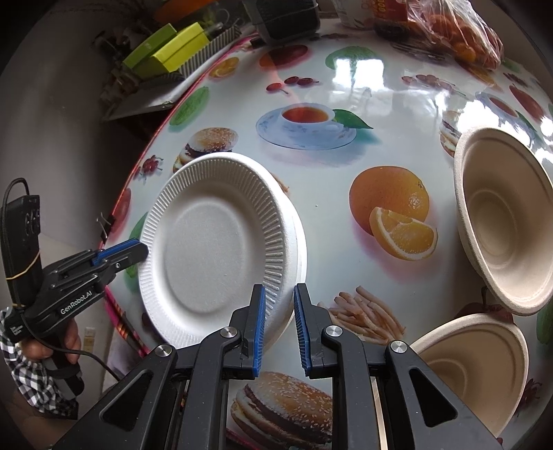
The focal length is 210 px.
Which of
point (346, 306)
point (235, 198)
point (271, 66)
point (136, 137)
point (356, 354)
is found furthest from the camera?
point (136, 137)

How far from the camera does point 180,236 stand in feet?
0.58

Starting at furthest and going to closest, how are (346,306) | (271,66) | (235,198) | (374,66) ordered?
(271,66) > (374,66) > (235,198) > (346,306)

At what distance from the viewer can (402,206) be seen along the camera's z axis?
14.0cm

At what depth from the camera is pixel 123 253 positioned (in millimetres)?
164

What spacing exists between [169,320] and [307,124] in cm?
22.4

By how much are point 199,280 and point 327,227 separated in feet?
0.35

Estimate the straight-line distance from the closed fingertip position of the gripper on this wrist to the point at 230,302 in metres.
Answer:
0.04

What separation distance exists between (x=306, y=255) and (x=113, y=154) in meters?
1.14

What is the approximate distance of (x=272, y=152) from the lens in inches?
7.70

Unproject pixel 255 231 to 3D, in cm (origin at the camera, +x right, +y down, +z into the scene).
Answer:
(-1.4, -0.3, 14.6)

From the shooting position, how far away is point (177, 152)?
259mm

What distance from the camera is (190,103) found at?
0.29m

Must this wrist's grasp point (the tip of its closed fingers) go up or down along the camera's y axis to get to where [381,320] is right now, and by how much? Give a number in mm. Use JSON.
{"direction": "down", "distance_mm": 21}

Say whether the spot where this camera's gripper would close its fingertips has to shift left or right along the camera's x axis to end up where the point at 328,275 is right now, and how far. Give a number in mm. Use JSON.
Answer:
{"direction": "right", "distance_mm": 36}

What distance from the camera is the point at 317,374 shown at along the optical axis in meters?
0.06

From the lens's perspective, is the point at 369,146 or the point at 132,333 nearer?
the point at 369,146

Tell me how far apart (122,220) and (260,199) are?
0.868ft

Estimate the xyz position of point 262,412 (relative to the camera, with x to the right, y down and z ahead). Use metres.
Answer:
(-0.011, 0.144, 0.129)

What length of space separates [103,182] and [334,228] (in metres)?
1.15

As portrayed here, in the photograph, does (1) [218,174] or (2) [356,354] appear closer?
(2) [356,354]

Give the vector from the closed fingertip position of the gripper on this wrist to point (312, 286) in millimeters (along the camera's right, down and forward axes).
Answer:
(25, 0, 19)

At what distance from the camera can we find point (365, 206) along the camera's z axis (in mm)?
151

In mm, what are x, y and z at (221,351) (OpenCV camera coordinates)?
(-19, 40, 65)

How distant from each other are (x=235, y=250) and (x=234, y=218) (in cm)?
2.4

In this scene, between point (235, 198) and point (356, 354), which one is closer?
point (356, 354)

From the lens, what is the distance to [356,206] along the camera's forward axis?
0.503 ft
